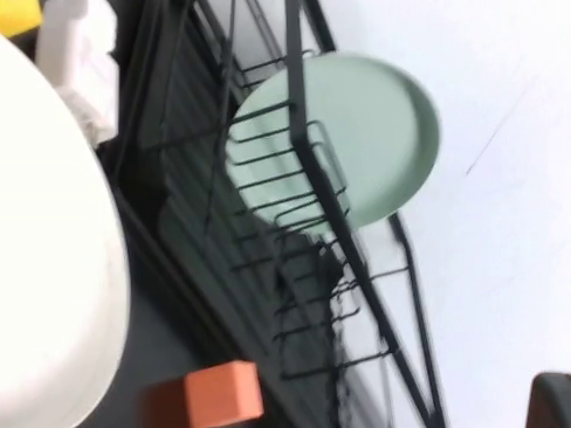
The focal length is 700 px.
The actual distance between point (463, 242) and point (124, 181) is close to 0.560 m.
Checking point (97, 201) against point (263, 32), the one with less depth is point (97, 201).
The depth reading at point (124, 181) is 0.437 m.
